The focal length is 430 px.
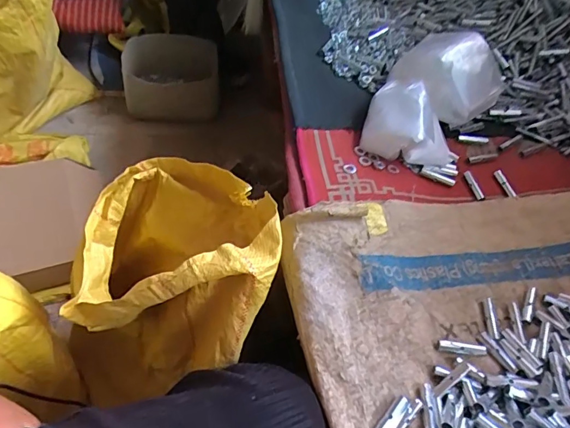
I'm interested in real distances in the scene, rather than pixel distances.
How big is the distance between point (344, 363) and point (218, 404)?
0.113 meters

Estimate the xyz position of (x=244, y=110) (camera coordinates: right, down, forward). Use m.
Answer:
(-0.114, -0.292, 1.191)

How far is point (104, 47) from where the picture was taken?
1.210 m

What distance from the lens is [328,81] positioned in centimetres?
61.5

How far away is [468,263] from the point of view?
46.4cm

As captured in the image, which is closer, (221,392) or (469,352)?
(221,392)

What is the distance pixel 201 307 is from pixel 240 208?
12.6 centimetres

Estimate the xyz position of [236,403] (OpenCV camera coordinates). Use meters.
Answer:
(-0.038, 0.148, 0.336)

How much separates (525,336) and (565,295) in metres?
0.072

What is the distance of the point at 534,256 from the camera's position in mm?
481

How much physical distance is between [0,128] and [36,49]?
0.237 meters

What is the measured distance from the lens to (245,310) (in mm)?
412

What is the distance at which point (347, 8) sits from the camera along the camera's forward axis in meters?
0.746

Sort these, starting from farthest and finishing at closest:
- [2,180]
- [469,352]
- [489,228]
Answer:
[2,180] → [489,228] → [469,352]

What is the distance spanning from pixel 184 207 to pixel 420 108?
1.047ft

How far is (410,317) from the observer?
41.3 centimetres

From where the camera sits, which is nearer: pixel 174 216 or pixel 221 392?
pixel 221 392

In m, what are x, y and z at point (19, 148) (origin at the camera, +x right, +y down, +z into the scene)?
(-0.658, -0.161, 1.047)

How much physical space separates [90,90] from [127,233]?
77.7cm

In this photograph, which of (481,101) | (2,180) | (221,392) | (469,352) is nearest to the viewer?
(221,392)

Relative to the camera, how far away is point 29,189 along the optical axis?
3.136 ft

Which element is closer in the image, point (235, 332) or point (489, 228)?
point (235, 332)

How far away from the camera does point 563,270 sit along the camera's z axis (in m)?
0.475
